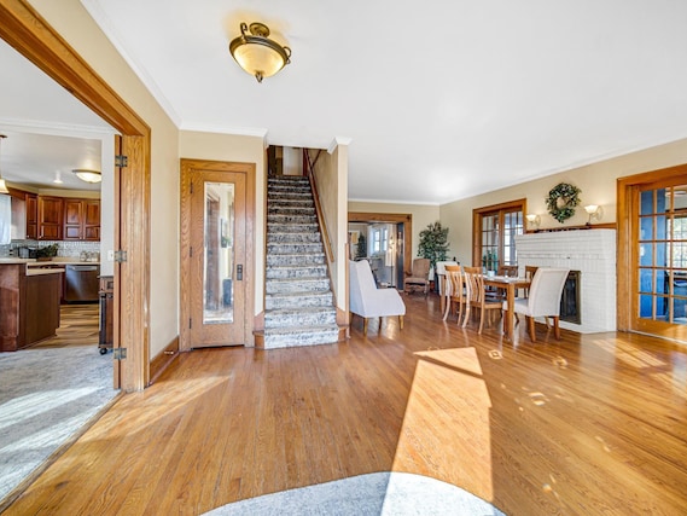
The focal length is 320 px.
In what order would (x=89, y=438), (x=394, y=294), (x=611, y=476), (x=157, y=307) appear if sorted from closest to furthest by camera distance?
(x=611, y=476), (x=89, y=438), (x=157, y=307), (x=394, y=294)

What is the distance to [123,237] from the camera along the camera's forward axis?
8.58 ft

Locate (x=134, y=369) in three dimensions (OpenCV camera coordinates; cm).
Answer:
(-166, 88, 264)

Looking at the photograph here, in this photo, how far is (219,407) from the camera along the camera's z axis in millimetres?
2340

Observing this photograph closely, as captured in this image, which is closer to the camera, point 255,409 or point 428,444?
point 428,444

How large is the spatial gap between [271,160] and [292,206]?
1.86 meters

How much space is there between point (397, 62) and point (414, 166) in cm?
320

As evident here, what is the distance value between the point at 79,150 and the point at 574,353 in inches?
269

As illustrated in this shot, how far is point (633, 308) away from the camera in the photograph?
14.5 ft

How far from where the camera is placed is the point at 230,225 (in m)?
3.78

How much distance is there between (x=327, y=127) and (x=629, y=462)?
12.6ft

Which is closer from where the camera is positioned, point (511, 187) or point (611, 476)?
point (611, 476)

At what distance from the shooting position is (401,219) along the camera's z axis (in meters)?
9.11

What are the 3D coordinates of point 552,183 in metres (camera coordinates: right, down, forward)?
(3.69, -1.32, 5.53)

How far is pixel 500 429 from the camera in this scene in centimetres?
198

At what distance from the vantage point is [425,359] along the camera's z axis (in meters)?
3.33

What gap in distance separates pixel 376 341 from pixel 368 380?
4.07ft

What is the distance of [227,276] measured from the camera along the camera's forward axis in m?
3.78

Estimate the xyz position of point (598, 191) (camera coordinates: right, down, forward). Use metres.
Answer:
(3.88, -1.01, 4.73)

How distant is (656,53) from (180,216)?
4.41m

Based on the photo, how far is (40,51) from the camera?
1.57 m

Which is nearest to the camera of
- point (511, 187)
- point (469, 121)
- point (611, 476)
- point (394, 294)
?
point (611, 476)

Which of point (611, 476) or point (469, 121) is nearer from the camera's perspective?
point (611, 476)
